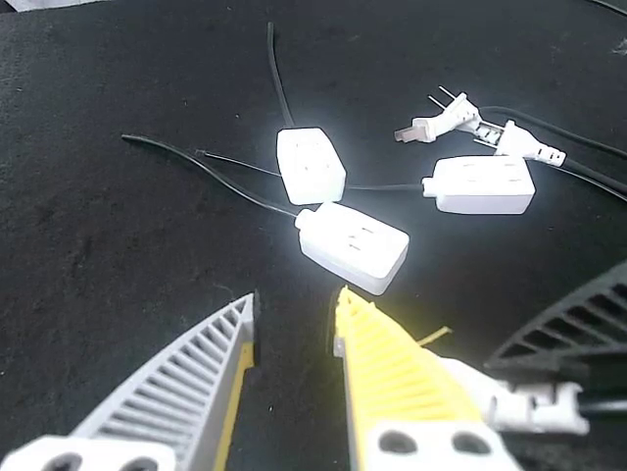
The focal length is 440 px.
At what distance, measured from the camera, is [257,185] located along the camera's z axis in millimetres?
254

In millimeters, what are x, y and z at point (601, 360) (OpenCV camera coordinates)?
(51, 22, 76)

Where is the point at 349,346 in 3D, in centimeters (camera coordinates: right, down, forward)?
(1.0, 2.6, 9.7)

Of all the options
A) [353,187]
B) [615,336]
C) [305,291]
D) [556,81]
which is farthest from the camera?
[556,81]

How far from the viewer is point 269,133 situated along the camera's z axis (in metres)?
0.280

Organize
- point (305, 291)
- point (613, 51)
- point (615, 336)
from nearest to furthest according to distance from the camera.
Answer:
point (615, 336) → point (305, 291) → point (613, 51)

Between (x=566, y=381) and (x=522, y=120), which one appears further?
(x=522, y=120)

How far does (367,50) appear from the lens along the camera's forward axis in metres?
0.336

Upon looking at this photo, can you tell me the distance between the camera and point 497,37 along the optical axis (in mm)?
352

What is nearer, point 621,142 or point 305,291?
point 305,291

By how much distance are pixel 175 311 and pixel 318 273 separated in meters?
0.071

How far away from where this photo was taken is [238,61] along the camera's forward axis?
1.058 feet

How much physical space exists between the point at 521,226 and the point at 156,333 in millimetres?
196

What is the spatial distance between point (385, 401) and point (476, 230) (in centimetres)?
17.8

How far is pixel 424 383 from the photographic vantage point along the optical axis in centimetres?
8.6

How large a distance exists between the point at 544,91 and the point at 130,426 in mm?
336

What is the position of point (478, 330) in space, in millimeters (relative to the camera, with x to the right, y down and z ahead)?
(81, 47, 208)

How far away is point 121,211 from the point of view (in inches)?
9.46

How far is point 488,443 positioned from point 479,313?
0.500 feet

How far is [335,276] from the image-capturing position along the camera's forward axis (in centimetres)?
22.2

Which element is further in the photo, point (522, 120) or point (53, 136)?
point (522, 120)

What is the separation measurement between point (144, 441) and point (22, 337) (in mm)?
159

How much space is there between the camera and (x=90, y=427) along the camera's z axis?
0.076 meters
